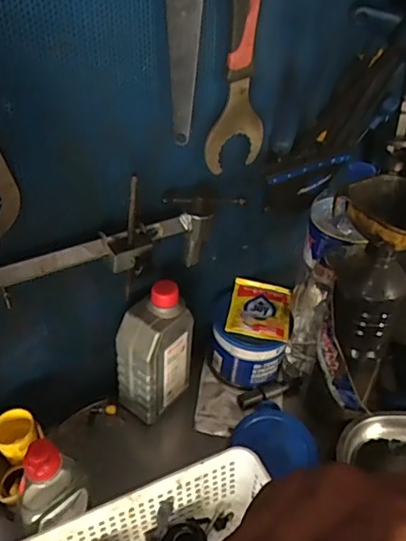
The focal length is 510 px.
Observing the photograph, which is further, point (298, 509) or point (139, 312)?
point (139, 312)

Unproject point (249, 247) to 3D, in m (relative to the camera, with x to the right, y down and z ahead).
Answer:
(0.063, -0.032, 0.692)

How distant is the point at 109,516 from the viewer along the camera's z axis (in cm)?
49.5

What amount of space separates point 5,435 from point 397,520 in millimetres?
450

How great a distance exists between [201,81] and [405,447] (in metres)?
0.496

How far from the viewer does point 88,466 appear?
63.4cm

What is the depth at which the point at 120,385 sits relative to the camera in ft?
2.075

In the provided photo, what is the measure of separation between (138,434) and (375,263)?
36.0 cm

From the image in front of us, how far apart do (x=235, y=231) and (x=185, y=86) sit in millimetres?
228

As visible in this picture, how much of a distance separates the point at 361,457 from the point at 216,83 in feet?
1.528

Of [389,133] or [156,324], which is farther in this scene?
[389,133]

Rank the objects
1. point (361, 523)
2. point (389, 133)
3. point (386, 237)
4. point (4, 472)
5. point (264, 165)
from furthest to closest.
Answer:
point (389, 133) → point (264, 165) → point (4, 472) → point (386, 237) → point (361, 523)

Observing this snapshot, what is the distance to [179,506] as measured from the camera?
53.5cm

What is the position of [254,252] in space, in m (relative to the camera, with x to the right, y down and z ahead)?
(0.071, -0.025, 0.710)

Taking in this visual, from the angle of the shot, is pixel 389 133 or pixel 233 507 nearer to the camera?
pixel 233 507

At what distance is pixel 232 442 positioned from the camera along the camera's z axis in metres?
0.643

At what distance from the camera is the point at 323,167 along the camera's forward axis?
0.595m

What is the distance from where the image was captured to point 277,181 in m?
0.597

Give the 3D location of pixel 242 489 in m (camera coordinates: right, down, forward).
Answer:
(0.042, 0.233, 0.560)

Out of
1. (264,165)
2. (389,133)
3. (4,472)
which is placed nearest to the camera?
(4,472)

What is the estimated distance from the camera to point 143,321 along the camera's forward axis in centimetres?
56.2

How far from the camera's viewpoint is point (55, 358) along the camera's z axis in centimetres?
59.2

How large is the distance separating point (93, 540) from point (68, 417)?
6.63 inches
